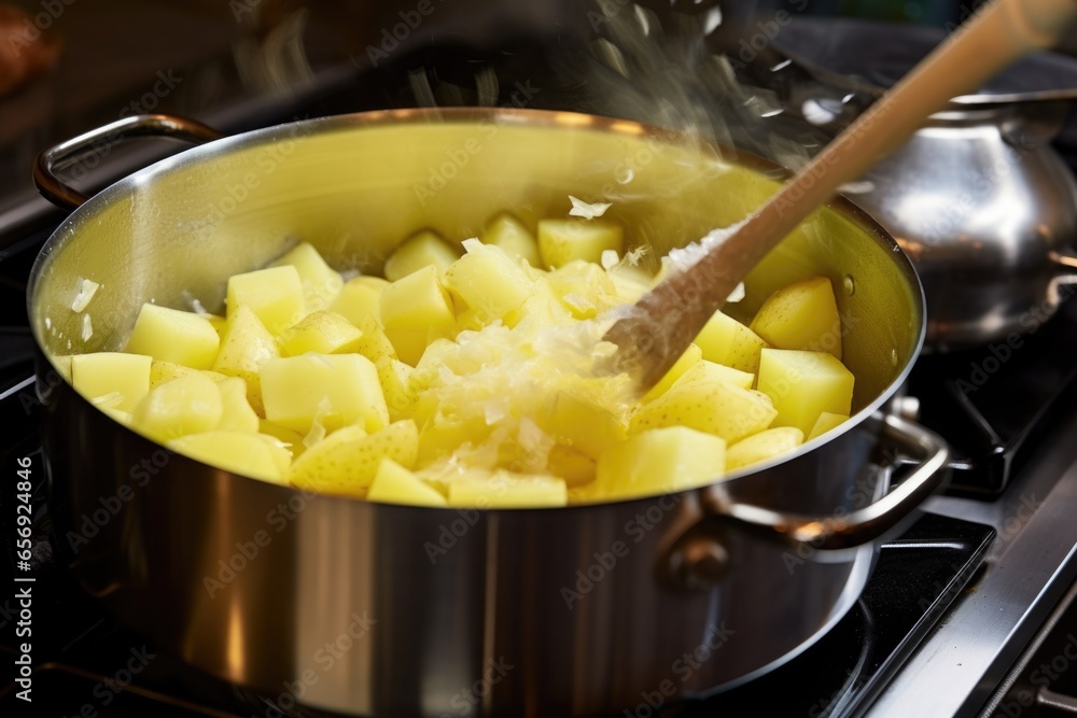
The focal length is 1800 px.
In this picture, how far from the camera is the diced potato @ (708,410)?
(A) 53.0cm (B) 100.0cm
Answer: (A) 53.0cm
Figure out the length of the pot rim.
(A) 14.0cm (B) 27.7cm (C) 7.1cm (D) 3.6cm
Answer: (B) 27.7cm
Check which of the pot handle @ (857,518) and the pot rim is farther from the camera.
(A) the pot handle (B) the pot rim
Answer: (B) the pot rim
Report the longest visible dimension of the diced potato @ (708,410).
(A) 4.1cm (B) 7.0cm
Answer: (A) 4.1cm
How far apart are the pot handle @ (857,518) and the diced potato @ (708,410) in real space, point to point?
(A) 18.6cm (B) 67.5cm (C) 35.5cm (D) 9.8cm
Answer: (D) 9.8cm
